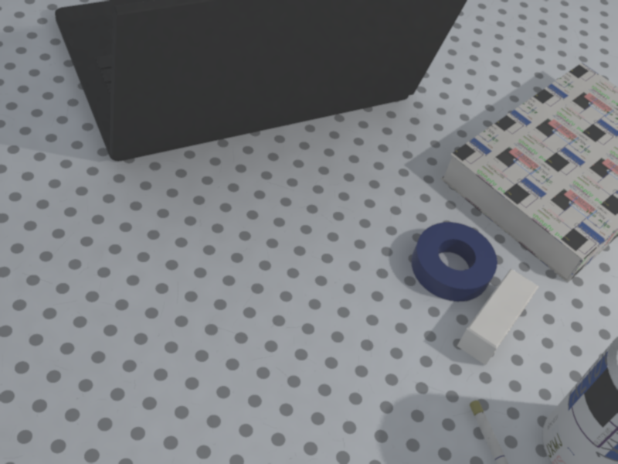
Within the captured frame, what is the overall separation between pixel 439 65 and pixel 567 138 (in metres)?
0.164

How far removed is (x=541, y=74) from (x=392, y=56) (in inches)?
8.90

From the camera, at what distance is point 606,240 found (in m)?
0.709

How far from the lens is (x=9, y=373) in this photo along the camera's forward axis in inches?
23.09

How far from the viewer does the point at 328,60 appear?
27.57 inches

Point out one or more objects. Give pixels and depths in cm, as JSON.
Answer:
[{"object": "book", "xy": [549, 171], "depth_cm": 74.2}]

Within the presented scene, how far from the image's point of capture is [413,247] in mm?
709

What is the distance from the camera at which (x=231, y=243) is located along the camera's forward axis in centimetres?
68.4

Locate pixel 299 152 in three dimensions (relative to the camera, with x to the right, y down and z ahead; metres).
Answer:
(-0.009, -0.073, 0.758)

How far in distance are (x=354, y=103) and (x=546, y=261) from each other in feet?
0.757

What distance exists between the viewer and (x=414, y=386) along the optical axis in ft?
2.058

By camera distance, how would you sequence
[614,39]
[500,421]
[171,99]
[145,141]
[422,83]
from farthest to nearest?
[614,39] → [422,83] → [145,141] → [171,99] → [500,421]

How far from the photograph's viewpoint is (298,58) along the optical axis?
679mm

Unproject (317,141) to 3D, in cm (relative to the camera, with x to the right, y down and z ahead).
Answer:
(0.8, -8.4, 77.0)

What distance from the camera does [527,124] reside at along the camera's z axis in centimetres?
77.6

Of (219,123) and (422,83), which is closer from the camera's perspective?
(219,123)

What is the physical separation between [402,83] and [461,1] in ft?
0.368

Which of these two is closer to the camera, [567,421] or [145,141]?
[567,421]
